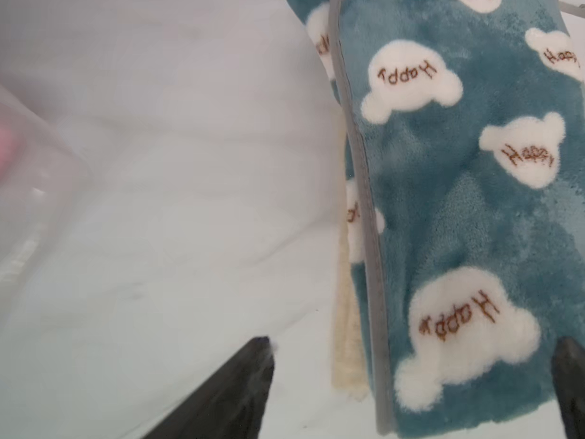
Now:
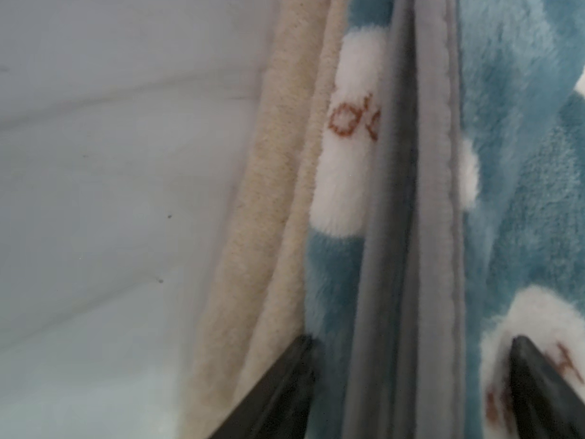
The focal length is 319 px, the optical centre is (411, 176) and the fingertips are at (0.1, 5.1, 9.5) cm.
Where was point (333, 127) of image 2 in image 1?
[348, 220]
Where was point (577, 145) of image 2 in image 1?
[481, 182]
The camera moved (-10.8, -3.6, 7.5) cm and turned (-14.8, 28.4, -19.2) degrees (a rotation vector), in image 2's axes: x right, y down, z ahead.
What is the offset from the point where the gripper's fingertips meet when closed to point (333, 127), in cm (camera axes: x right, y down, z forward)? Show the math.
In image 1: (348, 220)
Lens distortion: small
With the camera's turn undone = (348, 220) rotated by (14.8, -28.4, 19.2) degrees = (149, 75)
Parallax in x = 149 - 333 = -184 px
Pixels from centre = 149 - 411 = -262 px
Depth = (focal length * move right - pixels from centre * move ahead) / parallax = (319 * (-10.8) - (-262) * 7.5) / (-184) = (-3445.2 - (-1965)) / (-184) = -1480.2 / (-184) = 8.0 cm
Right of the camera = (x - centre x) * depth / focal length = (333 - 411) * 8.0 / 319 = -2.0 cm
Down from the camera = (y - centre y) * depth / focal length = (127 - 176) * 8.0 / 319 = -1.2 cm
Offset = (right, down, depth) - fingertips = (-2.0, -1.2, 8.0) - (0.1, 5.1, 9.5) = (-2.1, -6.3, -1.5) cm
Would the fingertips close on that exact spot? no
